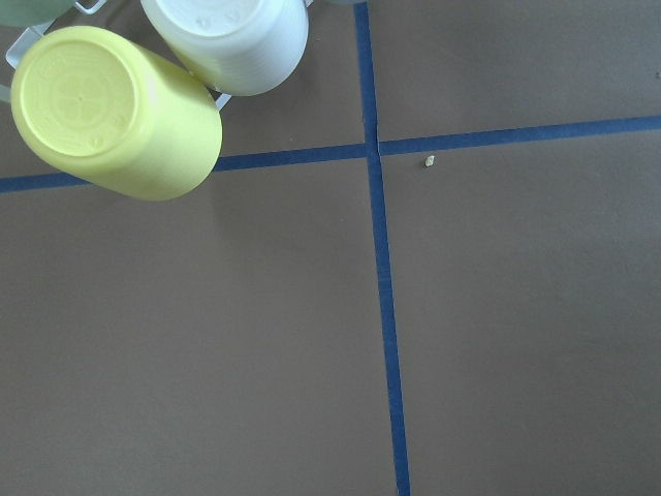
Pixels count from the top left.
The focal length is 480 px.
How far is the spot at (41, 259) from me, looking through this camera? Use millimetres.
342 millimetres
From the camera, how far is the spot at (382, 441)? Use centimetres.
35.3 centimetres
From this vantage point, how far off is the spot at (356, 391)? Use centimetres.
35.0 centimetres
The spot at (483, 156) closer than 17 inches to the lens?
yes
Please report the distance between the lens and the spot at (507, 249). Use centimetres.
34.4 centimetres
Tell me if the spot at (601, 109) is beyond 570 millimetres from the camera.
no
